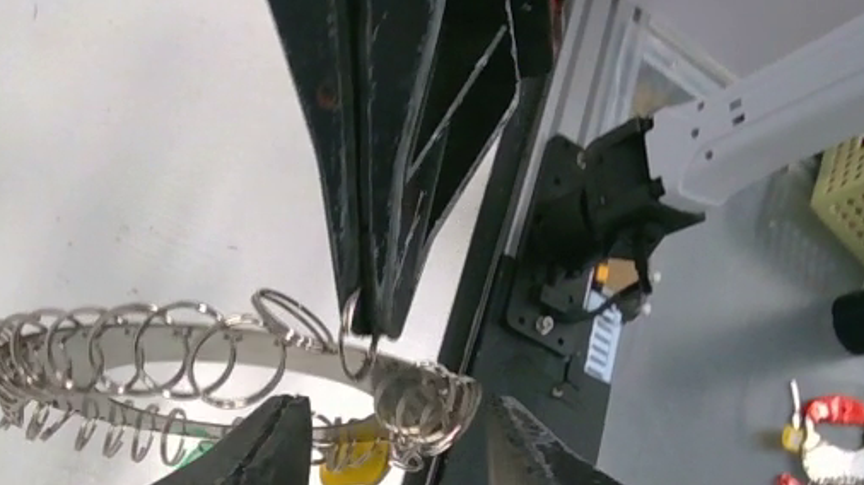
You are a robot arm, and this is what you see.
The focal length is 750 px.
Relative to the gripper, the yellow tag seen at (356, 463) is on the left.
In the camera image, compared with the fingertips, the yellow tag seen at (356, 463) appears lower.
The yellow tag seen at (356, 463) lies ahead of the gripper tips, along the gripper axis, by 0.020 m.
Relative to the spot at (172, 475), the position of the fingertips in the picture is higher.
